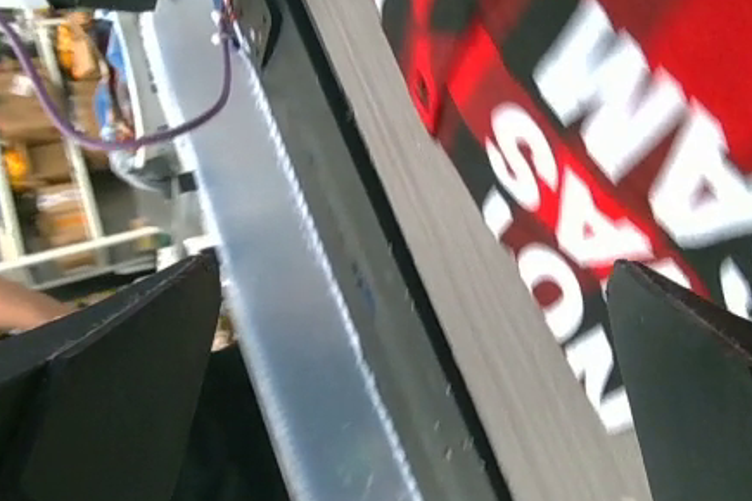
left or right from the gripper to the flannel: right
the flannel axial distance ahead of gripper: 2 inches
